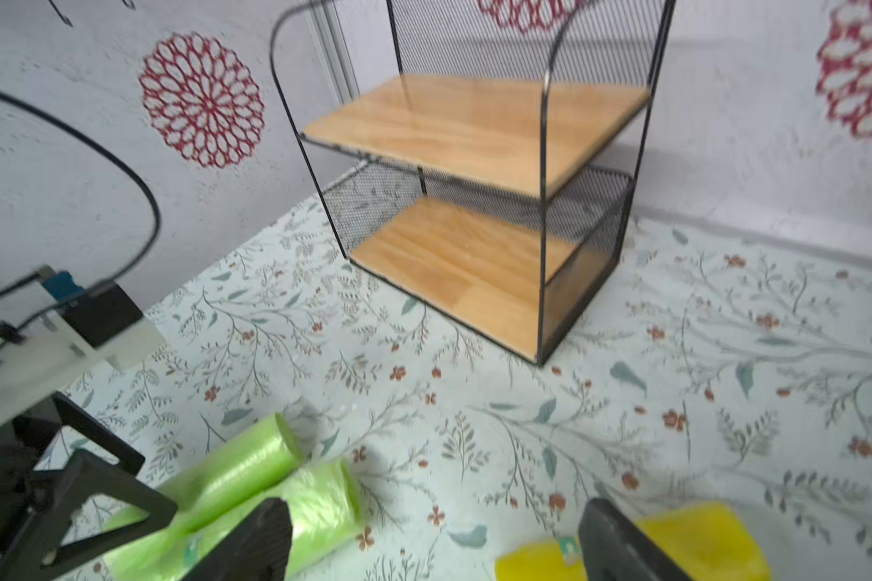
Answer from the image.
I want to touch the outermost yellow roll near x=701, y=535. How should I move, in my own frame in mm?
Right: 144 mm, down: 99 mm, forward: 63 mm
